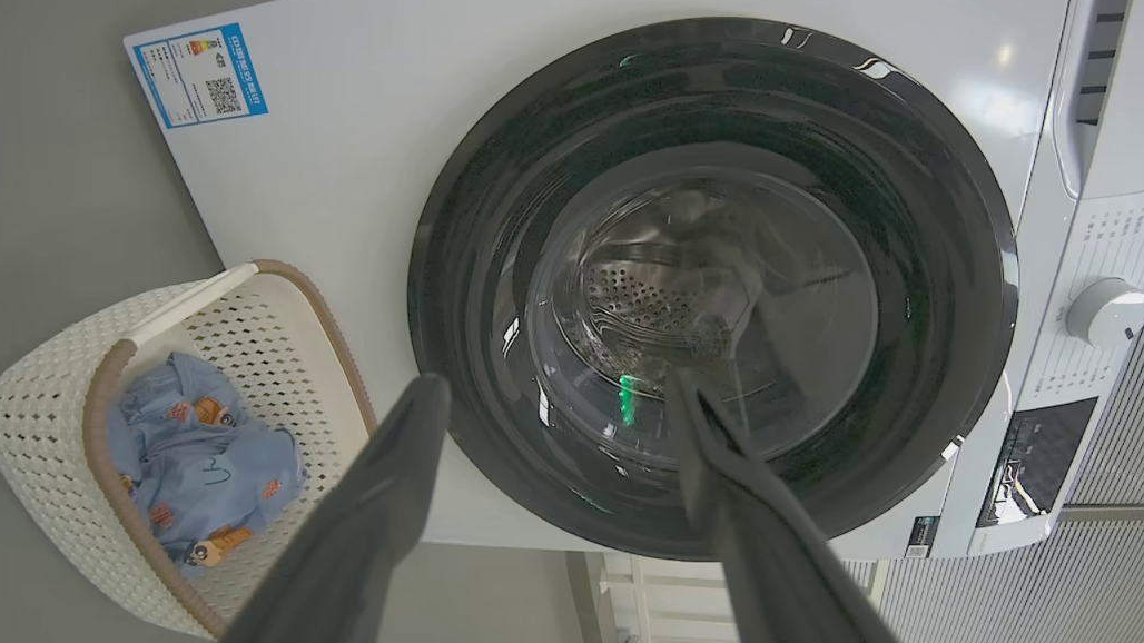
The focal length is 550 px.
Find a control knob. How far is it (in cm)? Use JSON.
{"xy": [1107, 312], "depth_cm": 39.7}
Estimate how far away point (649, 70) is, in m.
0.347
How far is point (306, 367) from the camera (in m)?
0.509
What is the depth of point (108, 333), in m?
0.351
